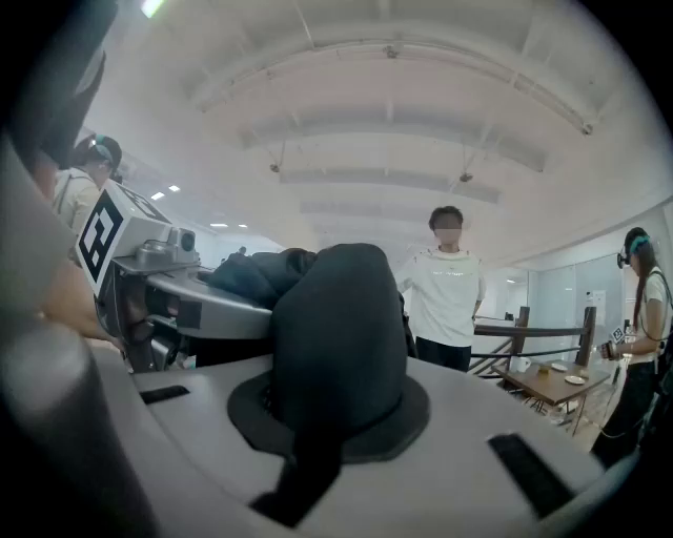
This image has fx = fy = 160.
Which object has the greater depth, point [456, 162] or point [467, 201]?
Answer:
Of point [456, 162] and point [467, 201], the one with the larger depth is point [467, 201].
Measure point [467, 201] to point [456, 162], straight line.
Answer:
As the crow flies, point [467, 201] to point [456, 162] is 128.1 centimeters.
Which is the more faraway one, point [444, 344] or point [431, 253]?
Answer:
As for point [444, 344] and point [431, 253], the farther away is point [431, 253].
